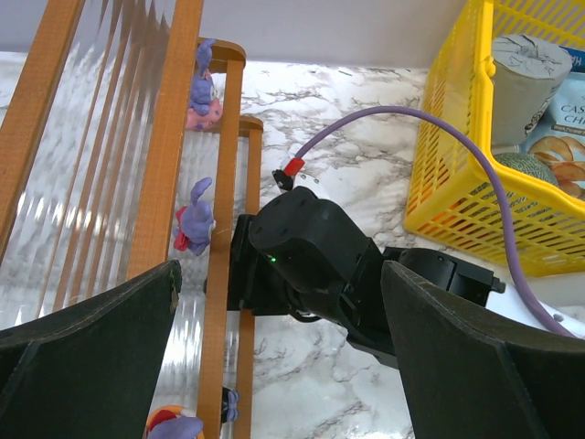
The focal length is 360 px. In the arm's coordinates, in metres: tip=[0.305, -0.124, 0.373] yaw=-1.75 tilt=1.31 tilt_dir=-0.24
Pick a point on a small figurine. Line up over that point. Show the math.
Small figurine: at (196, 217)
Where the gripper would land: (229, 348)
Error right in the picture ≈ -0.046 m
Error up in the picture ≈ 0.084 m
Picture right, in the arm's axes = (cos(yaw), sin(yaw)) = (cos(-1.75), sin(-1.75)) = (-0.178, -0.984)
Picture up, in the arm's axes = (-sin(yaw), cos(yaw)) = (0.984, -0.178)
Move = error right × picture right + error up × picture up = -0.046 × (-0.178, -0.984) + 0.084 × (0.984, -0.178) = (0.091, 0.030) m
New position = tip + move = (0.305, -0.124) + (0.091, 0.030) = (0.396, -0.094) m
Distance to move = √(0.091² + 0.030²) = 0.096 m
Lined up before moving (within 0.02 m)? 0.096 ≥ 0.02, so no
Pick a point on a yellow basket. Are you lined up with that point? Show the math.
Yellow basket: at (450, 212)
Where the gripper would land: (229, 348)
Error right in the picture ≈ 0.281 m
Error up in the picture ≈ 0.172 m
Picture right, in the arm's axes = (cos(yaw), sin(yaw)) = (cos(-1.75), sin(-1.75)) = (-0.178, -0.984)
Picture up, in the arm's axes = (-sin(yaw), cos(yaw)) = (0.984, -0.178)
Move = error right × picture right + error up × picture up = 0.281 × (-0.178, -0.984) + 0.172 × (0.984, -0.178) = (0.119, -0.307) m
New position = tip + move = (0.305, -0.124) + (0.119, -0.307) = (0.424, -0.431) m
Distance to move = √(0.119² + (-0.307)²) = 0.329 m
Lined up (within 0.02 m)? 0.329 ≥ 0.02, so no
